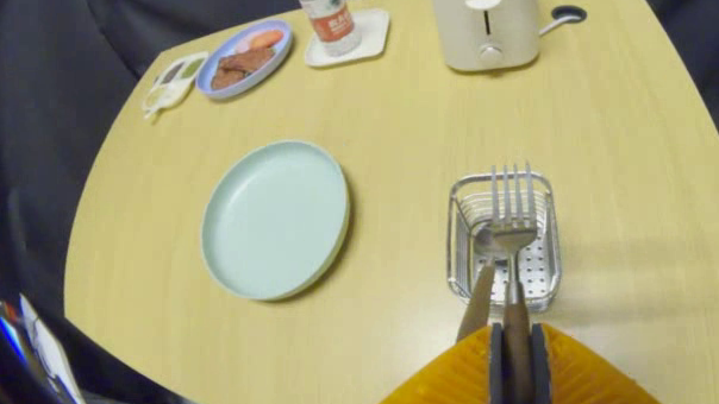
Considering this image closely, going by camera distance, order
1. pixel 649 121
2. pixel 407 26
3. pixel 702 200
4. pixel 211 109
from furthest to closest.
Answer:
pixel 211 109 > pixel 407 26 > pixel 649 121 > pixel 702 200

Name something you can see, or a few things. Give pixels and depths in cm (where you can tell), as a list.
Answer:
- wire cutlery holder (467, 251)
- tabletop (621, 120): 33.8 cm
- plate (276, 218): 44.8 cm
- fork (514, 215)
- spoon (476, 298)

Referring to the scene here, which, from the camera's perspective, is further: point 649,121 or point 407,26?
point 407,26

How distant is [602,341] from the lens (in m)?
0.250

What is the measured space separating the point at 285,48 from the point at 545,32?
1.415 ft

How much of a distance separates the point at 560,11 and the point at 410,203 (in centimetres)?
41.3

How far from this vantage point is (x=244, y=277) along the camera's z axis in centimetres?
42.3

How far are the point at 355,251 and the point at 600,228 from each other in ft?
0.793

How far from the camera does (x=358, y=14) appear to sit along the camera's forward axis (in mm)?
620

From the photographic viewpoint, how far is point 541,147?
36.6 centimetres

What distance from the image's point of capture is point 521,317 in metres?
0.134

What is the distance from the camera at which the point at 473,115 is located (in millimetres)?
422

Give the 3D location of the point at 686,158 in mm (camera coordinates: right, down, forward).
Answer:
(329, -47, 286)

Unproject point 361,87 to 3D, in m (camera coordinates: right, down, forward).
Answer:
(-0.005, -0.180, 0.519)

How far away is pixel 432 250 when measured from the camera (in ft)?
1.184

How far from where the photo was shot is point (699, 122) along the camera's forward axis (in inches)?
11.51

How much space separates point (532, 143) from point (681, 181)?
0.168 m

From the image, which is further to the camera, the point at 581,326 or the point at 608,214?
the point at 608,214
